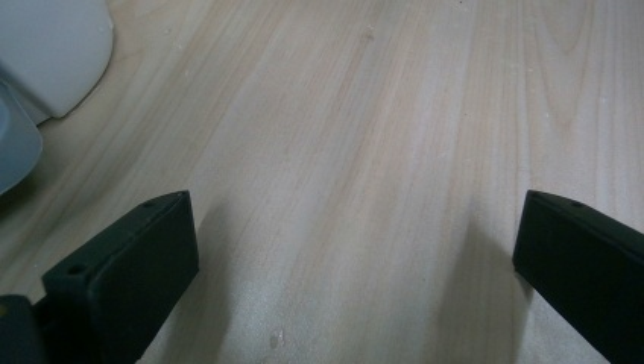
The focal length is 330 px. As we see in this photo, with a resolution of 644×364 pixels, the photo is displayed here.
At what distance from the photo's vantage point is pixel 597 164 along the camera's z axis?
0.367ft

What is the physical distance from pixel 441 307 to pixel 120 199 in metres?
0.103

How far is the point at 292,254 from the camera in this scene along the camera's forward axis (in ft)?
0.321

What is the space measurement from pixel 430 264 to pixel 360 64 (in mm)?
81

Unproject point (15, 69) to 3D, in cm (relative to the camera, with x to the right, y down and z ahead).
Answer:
(-8.9, -3.3, 9.5)

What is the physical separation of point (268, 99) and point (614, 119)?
0.128m

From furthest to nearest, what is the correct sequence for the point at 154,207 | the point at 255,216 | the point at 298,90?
1. the point at 298,90
2. the point at 255,216
3. the point at 154,207

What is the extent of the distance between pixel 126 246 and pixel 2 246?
70 millimetres

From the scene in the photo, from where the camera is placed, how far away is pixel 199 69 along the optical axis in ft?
0.427

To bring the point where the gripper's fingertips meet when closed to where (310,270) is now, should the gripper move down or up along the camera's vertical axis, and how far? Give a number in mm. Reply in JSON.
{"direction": "down", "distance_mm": 18}

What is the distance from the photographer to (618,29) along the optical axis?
142mm

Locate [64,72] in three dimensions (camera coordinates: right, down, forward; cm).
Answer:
(-8.6, -3.7, 10.9)

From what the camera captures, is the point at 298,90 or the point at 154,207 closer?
the point at 154,207

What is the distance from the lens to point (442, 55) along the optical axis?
0.441ft

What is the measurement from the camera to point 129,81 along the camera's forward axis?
12.7cm

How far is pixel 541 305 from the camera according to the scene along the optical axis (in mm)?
92

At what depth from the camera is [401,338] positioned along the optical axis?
8.8cm

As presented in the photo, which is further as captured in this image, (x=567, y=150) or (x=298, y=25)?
(x=298, y=25)

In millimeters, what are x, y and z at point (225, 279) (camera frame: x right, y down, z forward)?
(-28, 28, 94)

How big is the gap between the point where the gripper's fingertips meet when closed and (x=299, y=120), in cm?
3.5

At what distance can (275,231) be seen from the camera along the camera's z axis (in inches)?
3.97

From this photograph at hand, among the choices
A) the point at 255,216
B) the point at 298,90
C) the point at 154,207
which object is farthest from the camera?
the point at 298,90

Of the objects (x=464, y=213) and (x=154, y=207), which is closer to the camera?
(x=154, y=207)

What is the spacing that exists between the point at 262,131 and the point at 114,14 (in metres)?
0.094

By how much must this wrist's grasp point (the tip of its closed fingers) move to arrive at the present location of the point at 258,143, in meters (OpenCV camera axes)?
(-0.032, -0.021, 0.001)

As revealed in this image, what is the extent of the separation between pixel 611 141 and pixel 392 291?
97mm

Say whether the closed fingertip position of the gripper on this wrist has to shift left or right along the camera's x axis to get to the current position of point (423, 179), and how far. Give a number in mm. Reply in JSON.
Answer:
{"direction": "right", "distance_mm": 24}
